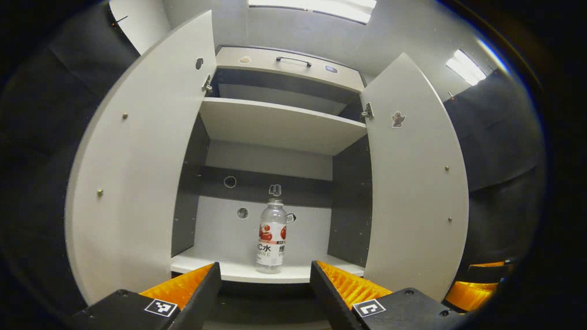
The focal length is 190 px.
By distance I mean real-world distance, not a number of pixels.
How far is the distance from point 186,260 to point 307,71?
69.5 cm

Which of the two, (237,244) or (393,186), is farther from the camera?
(237,244)

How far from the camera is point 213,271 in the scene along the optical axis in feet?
0.379

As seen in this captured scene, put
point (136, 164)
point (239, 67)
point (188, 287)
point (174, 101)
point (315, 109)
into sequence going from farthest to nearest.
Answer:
point (315, 109) → point (239, 67) → point (174, 101) → point (136, 164) → point (188, 287)

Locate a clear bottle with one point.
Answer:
[271, 236]

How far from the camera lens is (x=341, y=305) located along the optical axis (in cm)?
7.0

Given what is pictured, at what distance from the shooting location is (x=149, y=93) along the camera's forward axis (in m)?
0.161

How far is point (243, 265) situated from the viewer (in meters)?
0.389

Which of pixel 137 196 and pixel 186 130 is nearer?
pixel 137 196

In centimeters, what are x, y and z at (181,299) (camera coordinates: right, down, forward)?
(-6.4, 9.1, 6.6)

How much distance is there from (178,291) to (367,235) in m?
0.441

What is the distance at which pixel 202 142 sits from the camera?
0.501m

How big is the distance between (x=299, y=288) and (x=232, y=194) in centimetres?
45.9

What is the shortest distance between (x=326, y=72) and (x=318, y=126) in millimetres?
240

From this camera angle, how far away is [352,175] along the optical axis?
0.554 meters

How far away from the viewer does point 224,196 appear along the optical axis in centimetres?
55.6

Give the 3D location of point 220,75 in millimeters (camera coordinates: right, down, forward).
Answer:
(-214, -332, 488)

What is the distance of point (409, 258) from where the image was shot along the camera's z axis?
25.7 cm
